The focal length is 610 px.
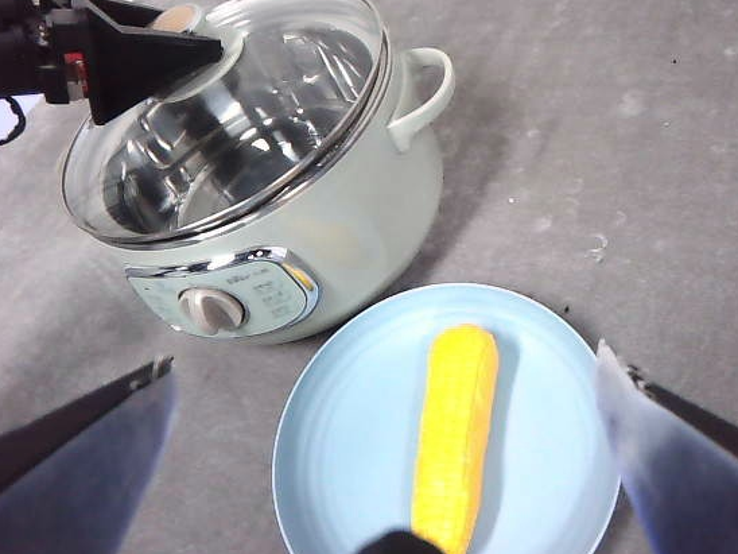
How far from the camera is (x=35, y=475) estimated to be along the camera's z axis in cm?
8.7

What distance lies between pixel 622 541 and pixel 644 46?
1.272 feet

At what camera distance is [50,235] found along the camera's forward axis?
648 mm

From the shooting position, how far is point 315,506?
0.362m

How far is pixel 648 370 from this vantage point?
345mm

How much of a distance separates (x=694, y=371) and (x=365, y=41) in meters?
0.287

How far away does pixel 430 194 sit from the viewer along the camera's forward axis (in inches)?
16.65

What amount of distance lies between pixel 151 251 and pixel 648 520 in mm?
307

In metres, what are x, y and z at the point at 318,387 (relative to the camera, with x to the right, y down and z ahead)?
(-0.033, 0.072, 0.399)

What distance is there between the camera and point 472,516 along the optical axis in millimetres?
315

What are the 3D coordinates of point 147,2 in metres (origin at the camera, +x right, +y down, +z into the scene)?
(-0.337, -0.420, 0.931)

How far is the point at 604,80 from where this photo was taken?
48.8cm

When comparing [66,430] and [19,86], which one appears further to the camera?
[19,86]

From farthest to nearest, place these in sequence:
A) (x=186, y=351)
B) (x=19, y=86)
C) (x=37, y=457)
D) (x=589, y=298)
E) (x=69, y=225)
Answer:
(x=69, y=225), (x=186, y=351), (x=589, y=298), (x=19, y=86), (x=37, y=457)

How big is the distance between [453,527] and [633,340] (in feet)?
0.503

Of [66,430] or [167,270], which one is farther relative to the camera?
[167,270]

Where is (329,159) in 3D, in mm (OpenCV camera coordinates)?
(-22, -66, 340)

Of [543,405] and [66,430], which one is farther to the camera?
[543,405]

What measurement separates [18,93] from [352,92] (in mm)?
225

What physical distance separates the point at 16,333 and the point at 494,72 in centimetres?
49.7

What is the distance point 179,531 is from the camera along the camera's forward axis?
0.396 m

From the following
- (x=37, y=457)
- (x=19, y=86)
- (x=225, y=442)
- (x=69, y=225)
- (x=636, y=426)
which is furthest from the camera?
(x=69, y=225)

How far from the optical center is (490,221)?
1.472ft
